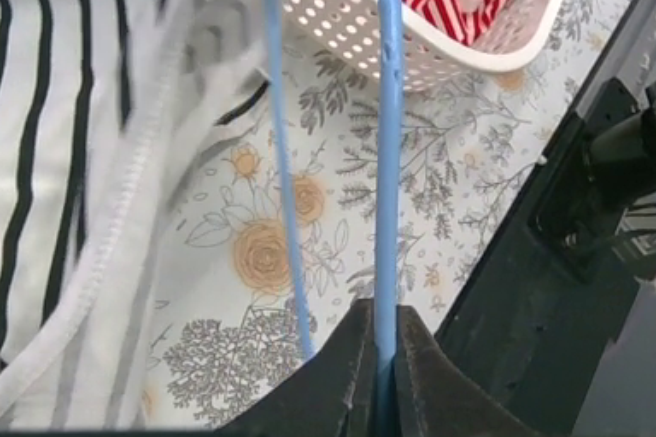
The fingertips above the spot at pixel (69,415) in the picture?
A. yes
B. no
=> A
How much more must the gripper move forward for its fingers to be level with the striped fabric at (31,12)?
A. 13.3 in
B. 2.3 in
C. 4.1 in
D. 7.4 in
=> D
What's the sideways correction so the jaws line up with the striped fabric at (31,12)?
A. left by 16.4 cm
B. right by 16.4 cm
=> A
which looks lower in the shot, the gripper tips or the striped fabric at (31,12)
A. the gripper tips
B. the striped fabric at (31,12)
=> A
